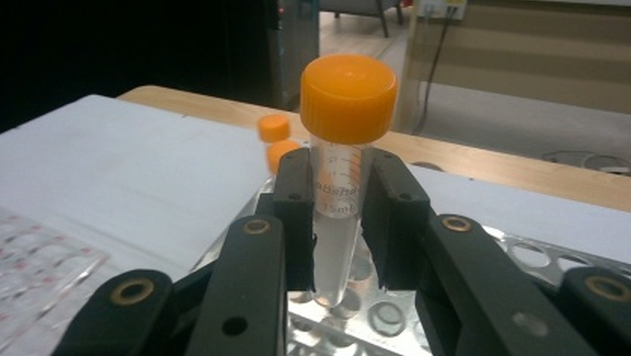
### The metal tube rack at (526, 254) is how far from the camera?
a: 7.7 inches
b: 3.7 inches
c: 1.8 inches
a

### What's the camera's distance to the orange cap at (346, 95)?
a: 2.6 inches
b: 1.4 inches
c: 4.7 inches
a

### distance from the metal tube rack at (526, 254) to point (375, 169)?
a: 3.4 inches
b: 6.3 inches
b

